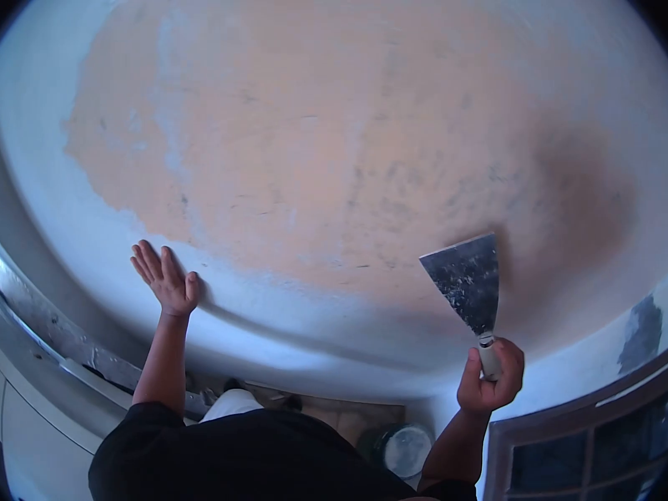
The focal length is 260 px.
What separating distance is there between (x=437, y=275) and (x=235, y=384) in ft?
4.22

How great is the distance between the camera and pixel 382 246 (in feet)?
0.91

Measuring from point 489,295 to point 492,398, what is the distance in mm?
136

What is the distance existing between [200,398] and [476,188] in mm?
1698

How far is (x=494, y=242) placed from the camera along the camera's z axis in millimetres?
191

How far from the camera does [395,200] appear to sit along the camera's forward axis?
22.9 cm

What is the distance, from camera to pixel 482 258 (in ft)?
0.66

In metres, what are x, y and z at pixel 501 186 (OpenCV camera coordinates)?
(0.154, -0.061, 0.195)

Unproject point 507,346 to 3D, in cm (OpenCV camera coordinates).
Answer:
(19.1, 10.2, 22.1)

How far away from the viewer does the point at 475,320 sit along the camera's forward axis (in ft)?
0.76

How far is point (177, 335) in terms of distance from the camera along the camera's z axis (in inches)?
14.38

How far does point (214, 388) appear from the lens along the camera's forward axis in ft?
4.09

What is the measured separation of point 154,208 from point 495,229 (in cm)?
38.9

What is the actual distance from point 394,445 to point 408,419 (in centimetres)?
40.1

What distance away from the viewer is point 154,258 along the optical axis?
0.32m

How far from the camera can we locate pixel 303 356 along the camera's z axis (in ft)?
2.10

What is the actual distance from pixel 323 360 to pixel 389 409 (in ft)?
3.21

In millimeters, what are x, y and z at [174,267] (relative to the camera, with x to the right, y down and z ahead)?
(-246, 24, 341)
